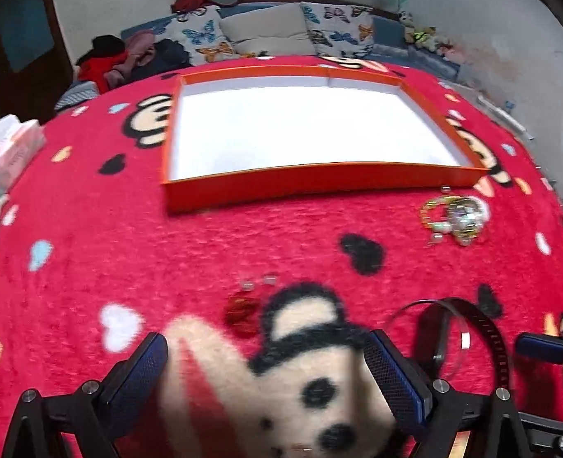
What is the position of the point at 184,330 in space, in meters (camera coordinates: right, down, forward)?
(-0.052, 0.054, 0.121)

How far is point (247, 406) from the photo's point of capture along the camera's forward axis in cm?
10.1

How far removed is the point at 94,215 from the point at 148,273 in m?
0.09

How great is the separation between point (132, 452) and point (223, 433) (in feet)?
0.18

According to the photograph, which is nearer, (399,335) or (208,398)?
(208,398)

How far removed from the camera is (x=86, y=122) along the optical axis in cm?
26.2

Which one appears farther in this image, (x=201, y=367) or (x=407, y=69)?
(x=407, y=69)

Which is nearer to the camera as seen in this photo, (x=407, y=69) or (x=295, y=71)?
(x=295, y=71)

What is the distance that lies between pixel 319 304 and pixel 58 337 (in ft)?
0.57

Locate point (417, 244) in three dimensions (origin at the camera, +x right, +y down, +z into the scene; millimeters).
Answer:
(100, 9, 166)

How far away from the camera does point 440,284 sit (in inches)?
5.84

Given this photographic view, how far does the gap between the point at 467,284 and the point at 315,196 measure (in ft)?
0.45

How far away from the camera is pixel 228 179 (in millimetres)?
150

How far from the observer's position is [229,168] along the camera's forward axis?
0.19 metres

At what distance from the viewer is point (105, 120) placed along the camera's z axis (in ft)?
0.84

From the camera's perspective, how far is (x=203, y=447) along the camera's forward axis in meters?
0.09

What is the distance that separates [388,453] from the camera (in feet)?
0.28

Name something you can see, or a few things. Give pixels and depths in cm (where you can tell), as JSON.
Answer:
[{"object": "bracelets", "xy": [454, 218]}, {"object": "red blanket", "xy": [99, 255], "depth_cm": 14.4}, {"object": "watch", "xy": [432, 338], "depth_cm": 10.9}]
